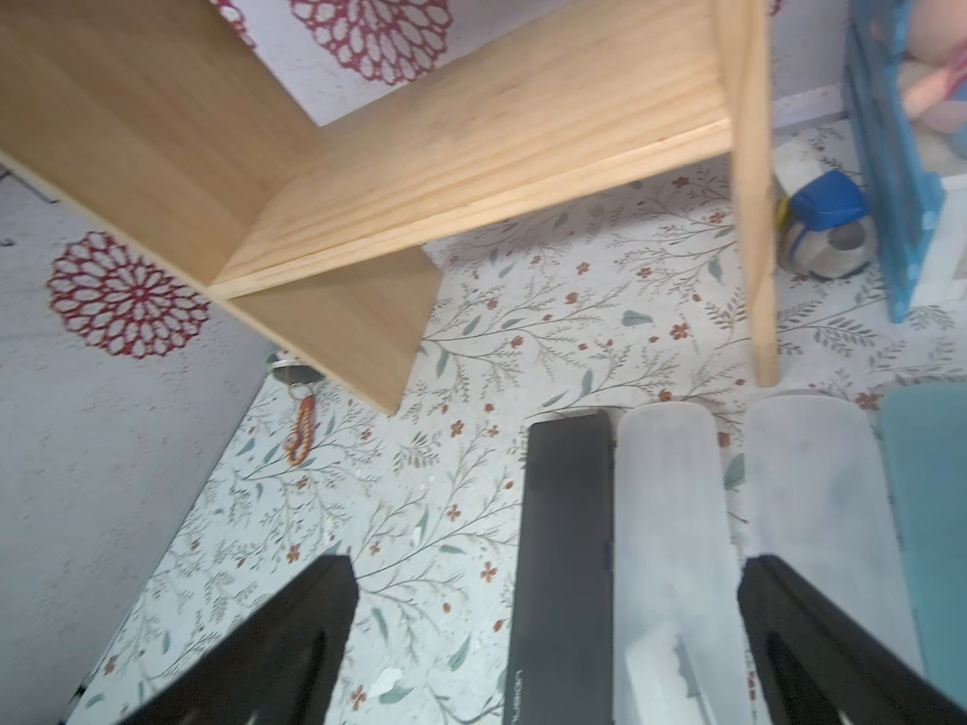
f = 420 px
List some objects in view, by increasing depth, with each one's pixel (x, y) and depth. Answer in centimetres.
white plastic object: [659, 664], 26.1 cm
black rectangular box: [560, 670], 26.4 cm
white plastic object: [816, 488], 27.1 cm
white plastic object: [676, 566], 28.5 cm
orange beaded keychain: [300, 379], 54.9 cm

